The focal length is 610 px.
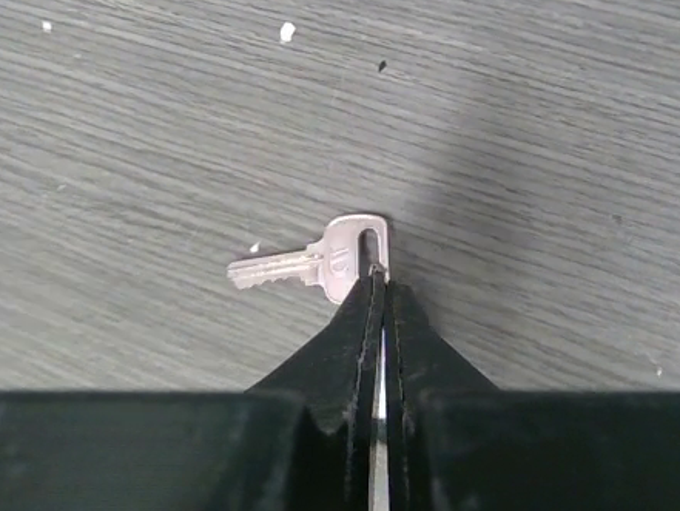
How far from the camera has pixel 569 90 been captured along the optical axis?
143 mm

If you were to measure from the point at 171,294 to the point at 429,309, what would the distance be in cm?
8.2

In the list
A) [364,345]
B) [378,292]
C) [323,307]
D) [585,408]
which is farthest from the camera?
[323,307]

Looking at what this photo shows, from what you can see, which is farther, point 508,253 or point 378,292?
point 508,253

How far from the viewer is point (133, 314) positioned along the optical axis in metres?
0.201

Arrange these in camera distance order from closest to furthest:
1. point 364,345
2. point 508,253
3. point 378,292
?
point 364,345 → point 378,292 → point 508,253

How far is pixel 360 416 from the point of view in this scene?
0.072m

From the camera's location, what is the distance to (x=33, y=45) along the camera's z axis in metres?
0.193

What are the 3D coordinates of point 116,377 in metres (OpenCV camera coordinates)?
(-0.074, 0.040, 0.209)

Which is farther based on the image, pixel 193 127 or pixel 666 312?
pixel 193 127

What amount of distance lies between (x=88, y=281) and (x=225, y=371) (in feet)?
0.180

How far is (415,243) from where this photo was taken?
0.164m

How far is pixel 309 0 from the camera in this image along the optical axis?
161 millimetres

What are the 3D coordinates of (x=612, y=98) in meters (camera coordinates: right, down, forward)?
(0.067, -0.038, 0.140)

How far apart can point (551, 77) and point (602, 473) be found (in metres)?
0.131

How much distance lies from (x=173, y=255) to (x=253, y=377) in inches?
1.77

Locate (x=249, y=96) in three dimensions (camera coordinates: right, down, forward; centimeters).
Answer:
(-2.6, -4.5, 17.2)

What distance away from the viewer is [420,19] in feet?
0.498

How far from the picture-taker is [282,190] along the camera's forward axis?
17.5 cm

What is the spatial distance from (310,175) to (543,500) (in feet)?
0.477

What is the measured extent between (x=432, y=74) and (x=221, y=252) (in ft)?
0.268

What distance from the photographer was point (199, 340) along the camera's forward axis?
0.639 ft
